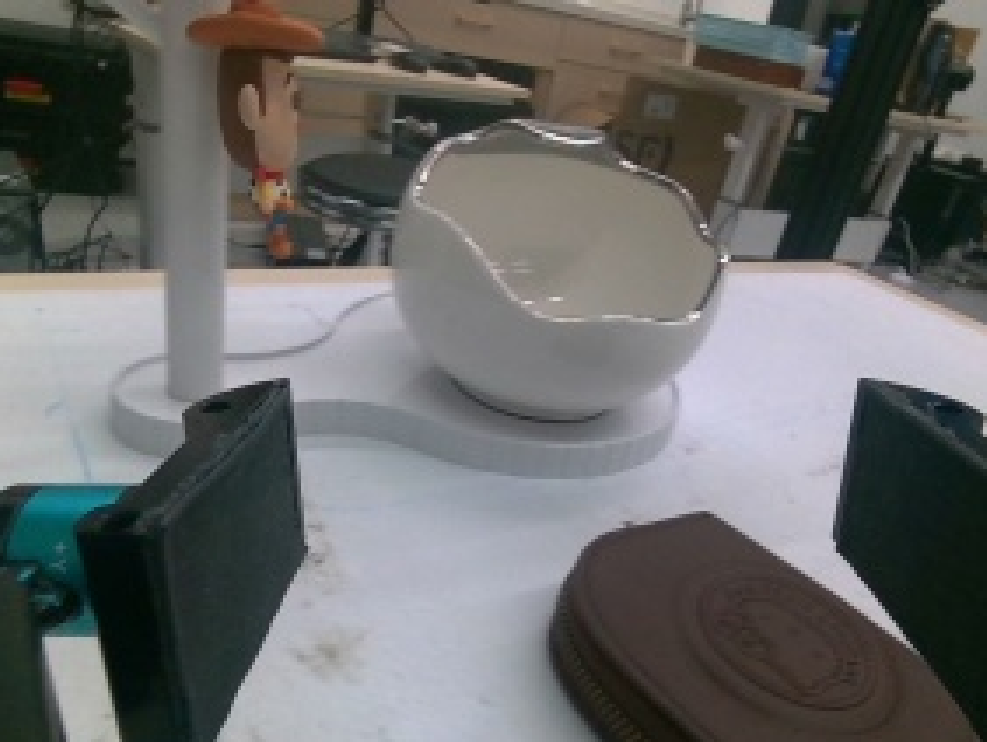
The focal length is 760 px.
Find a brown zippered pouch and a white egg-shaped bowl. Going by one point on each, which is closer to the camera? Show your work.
Brown zippered pouch: at (768, 708), depth ~ 18.1 cm
White egg-shaped bowl: at (558, 257), depth ~ 36.3 cm
Compare the depths: 18.1 < 36.3
Closer: brown zippered pouch
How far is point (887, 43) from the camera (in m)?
1.335
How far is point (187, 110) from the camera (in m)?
0.235
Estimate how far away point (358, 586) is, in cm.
23.2
